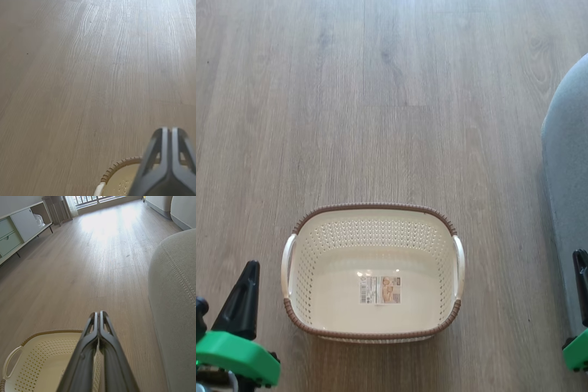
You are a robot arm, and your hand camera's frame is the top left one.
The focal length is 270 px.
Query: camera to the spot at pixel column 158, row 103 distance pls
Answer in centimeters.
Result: 77 centimeters.
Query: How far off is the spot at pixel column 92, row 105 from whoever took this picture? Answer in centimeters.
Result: 75 centimeters.
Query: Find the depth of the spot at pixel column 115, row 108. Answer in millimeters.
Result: 748 millimeters.
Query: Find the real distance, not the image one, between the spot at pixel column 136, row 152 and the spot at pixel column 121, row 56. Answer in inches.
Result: 16 inches.
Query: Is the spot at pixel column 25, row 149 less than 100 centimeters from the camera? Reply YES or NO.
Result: YES.
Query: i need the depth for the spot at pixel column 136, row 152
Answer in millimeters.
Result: 640 millimeters.
